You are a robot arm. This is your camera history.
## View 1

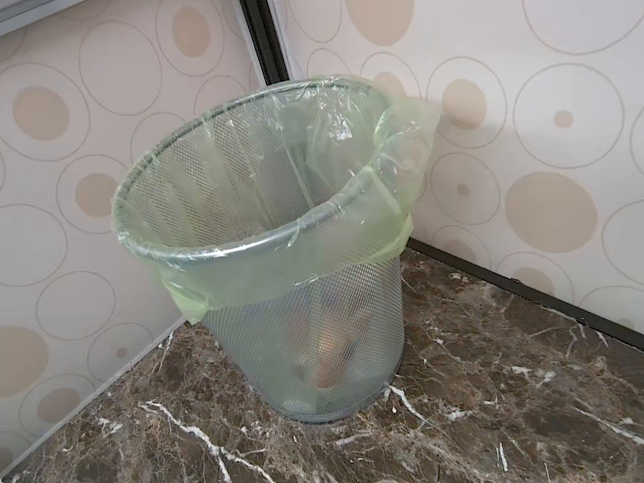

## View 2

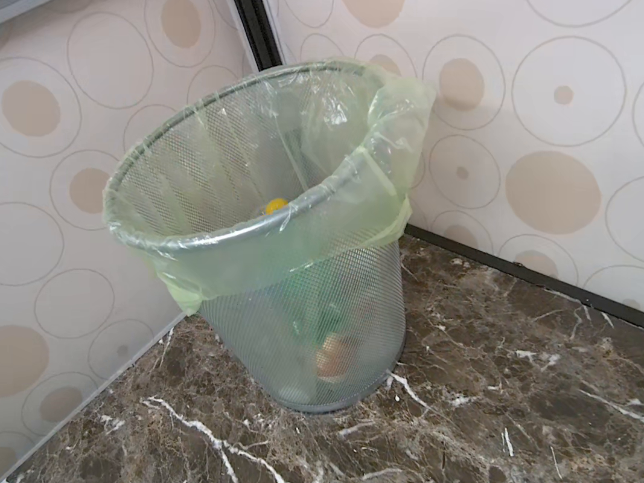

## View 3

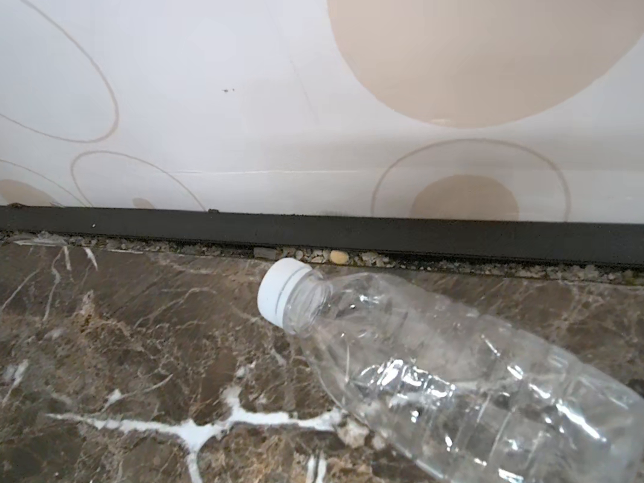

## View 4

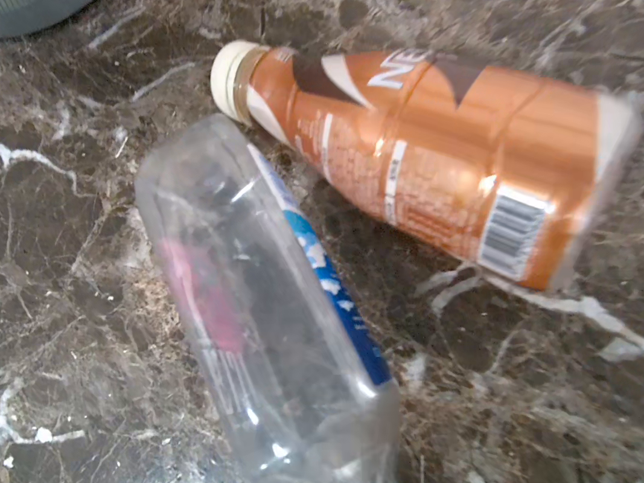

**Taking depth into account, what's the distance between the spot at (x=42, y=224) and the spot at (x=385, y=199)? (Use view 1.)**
47.4 centimeters

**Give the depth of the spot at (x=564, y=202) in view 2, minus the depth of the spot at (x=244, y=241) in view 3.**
21.6 centimeters

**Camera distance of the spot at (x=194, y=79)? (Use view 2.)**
62.6 centimeters

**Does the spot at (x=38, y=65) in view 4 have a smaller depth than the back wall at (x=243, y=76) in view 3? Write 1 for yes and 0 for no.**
0

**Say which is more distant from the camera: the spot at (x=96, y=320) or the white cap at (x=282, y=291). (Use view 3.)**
The spot at (x=96, y=320)

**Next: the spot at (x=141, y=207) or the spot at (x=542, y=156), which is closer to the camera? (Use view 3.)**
The spot at (x=542, y=156)

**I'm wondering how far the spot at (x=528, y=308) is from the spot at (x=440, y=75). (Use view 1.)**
28.9 centimeters

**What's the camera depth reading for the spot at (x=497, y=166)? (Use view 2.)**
51.3 centimeters

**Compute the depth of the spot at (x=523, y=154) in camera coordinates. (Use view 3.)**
19.3 centimeters

